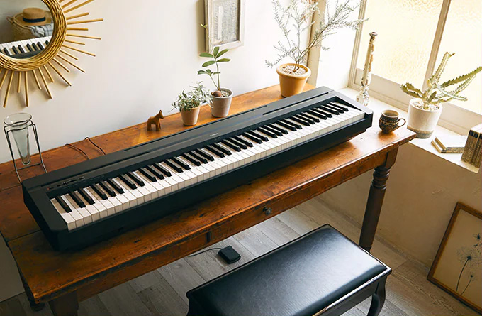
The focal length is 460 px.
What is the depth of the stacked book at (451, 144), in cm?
228.5
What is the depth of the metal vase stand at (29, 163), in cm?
177.0
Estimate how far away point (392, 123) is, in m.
2.10
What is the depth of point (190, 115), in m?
2.06
